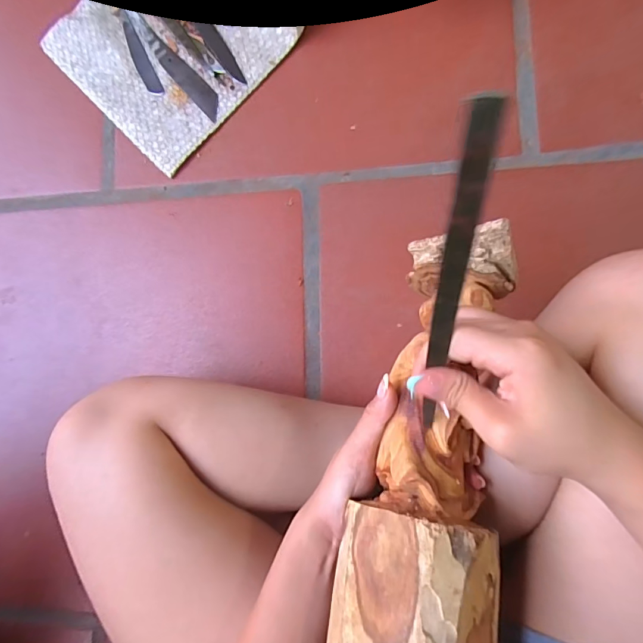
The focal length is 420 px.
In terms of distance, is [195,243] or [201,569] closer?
[201,569]

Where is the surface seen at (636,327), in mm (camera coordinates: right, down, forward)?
(188, 3, 251)

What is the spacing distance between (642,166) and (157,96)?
1.917ft

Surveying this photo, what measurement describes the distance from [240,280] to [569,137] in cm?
40.8

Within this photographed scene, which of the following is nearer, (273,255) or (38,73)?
(273,255)

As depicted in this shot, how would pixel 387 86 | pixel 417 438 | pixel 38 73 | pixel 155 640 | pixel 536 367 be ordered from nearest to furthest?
pixel 536 367
pixel 417 438
pixel 155 640
pixel 387 86
pixel 38 73

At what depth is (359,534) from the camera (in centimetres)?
26.4

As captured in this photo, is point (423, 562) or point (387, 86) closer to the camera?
point (423, 562)

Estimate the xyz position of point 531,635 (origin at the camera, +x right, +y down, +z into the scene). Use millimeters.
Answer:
(145, 217, 291)

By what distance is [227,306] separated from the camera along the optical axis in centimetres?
50.5

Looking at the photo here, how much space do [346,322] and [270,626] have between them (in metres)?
0.286

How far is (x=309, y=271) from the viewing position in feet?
1.630

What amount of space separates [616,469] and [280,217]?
411mm

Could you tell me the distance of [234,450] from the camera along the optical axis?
0.363 metres

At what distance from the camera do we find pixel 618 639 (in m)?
0.255

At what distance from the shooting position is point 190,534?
12.94 inches

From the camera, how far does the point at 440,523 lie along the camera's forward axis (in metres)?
0.239

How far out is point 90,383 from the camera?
51.7cm

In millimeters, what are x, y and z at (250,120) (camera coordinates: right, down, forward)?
(-90, -255, 532)

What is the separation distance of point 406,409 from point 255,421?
150 millimetres

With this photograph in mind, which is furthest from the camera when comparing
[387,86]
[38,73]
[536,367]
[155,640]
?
[38,73]

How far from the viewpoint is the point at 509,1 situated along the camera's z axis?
1.623ft

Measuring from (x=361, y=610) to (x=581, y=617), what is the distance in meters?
0.144
